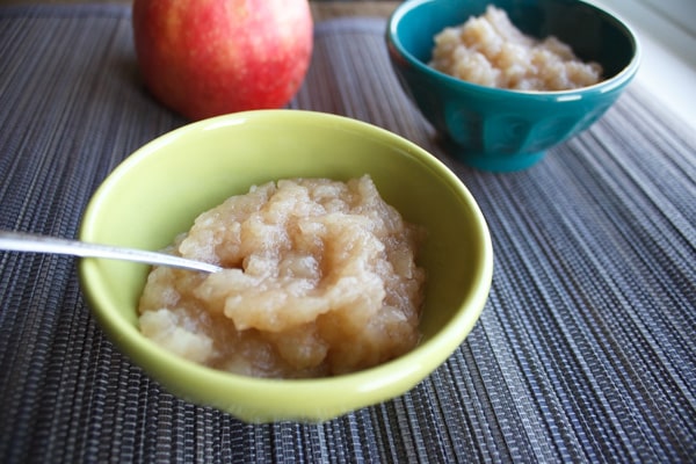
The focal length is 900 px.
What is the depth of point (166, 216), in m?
0.307
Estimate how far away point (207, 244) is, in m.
0.289
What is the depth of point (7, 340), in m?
0.293
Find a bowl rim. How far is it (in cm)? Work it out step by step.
Location: (297, 388)
Edges: (81, 259), (485, 297)
Apparent span = √((485 - 81)² + (297 - 259)²) = 406 px
Real span ≈ 11.1 cm
Distance = focal length × real span / apparent span = 900 × 11.1 / 406 = 24.6 cm
